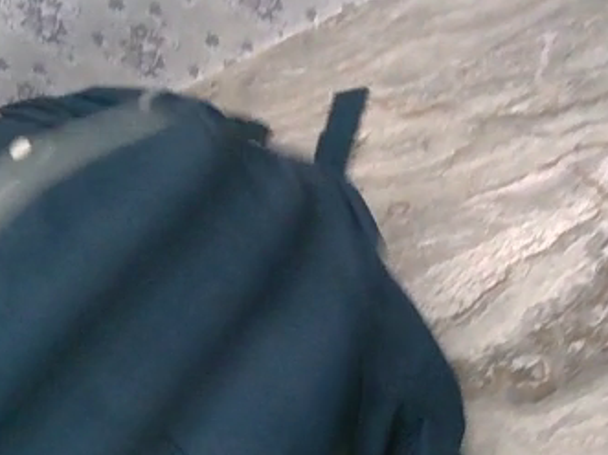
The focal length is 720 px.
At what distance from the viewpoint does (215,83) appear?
24.52 inches

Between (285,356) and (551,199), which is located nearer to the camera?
(285,356)

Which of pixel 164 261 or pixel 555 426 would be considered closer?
pixel 164 261

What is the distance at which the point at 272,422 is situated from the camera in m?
0.223

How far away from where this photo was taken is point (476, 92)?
0.473 metres

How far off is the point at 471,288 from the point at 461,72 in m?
0.192

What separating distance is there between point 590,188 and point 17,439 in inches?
11.86

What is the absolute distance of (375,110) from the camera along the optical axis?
502 mm

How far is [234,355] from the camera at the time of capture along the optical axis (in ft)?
0.764

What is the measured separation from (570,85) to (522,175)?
0.079 metres

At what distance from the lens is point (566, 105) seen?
43.2cm

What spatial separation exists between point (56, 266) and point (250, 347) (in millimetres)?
68

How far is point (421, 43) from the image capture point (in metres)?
0.541

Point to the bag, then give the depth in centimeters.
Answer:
(107, 406), 21.5 centimeters

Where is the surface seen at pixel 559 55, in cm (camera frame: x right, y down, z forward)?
(16.0, -10.7, 46.8)

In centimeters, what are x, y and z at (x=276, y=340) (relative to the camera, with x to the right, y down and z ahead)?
(-0.9, 3.8, 23.8)

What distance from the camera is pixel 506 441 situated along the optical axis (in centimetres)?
29.4

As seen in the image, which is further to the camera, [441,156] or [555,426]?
[441,156]
